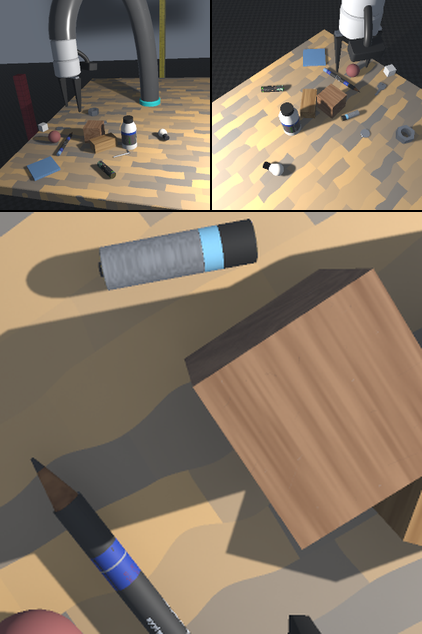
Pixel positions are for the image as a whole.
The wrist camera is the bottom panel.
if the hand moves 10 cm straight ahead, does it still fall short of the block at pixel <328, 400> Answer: No
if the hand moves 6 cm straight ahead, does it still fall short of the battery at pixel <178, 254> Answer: Yes
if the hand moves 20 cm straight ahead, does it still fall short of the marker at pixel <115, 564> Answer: No
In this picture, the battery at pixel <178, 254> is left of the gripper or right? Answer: Right
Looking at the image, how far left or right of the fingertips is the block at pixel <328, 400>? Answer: Right 5.5 cm
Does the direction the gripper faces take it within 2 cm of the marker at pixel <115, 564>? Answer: No
